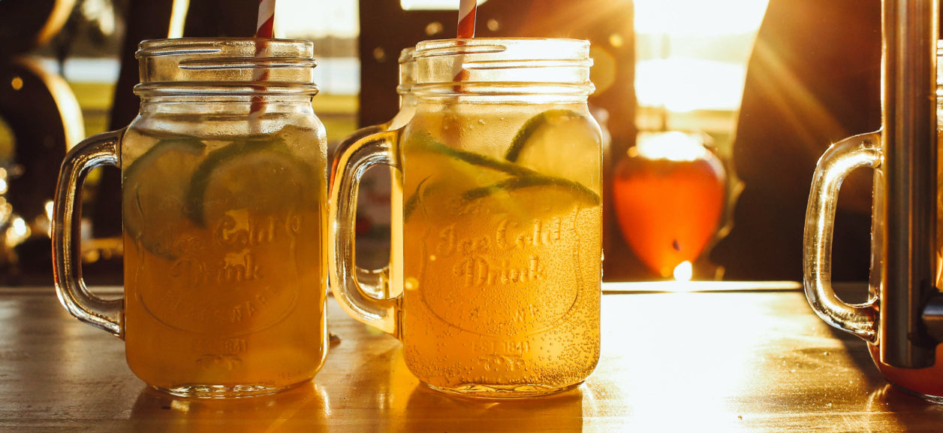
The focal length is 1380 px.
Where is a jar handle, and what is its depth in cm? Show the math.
Position in the image: (73, 233)
Opposite edges: (82, 140), (82, 320)
Size in pixels = 320 - 140 = 180 px
Real size ≈ 7.0 cm
Distance from the camera = focal length × real size / size in pixels = 1380 × 7.0 / 180 = 53.7 cm
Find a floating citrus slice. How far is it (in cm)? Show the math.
Position in the image: (250, 181)
Opposite edges: (187, 192), (313, 171)
Size in pixels = √((313 - 187)² + (192 - 171)²) = 128 px
Real size ≈ 4.8 cm
Distance from the camera = focal length × real size / size in pixels = 1380 × 4.8 / 128 = 51.8 cm
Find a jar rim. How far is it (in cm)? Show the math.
Position in the image: (225, 66)
Opposite edges: (139, 66), (316, 64)
Size in pixels = √((316 - 139)² + (66 - 64)²) = 177 px
Real size ≈ 6.7 cm
Distance from the camera = focal length × real size / size in pixels = 1380 × 6.7 / 177 = 52.2 cm
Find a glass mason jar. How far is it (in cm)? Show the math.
Position in the image: (211, 220)
Opposite edges: (206, 395), (220, 39)
Size in pixels = √((220 - 206)² + (395 - 39)²) = 356 px
Real size ≈ 13.4 cm
Distance from the camera = focal length × real size / size in pixels = 1380 × 13.4 / 356 = 51.9 cm
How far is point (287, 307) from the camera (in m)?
0.522
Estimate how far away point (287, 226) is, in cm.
52.0
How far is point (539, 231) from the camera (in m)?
0.507
